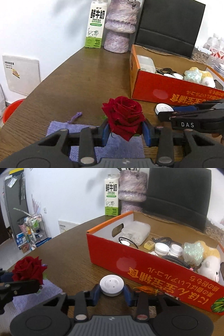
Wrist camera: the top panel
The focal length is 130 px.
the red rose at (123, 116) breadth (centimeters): 4
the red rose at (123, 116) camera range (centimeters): 12
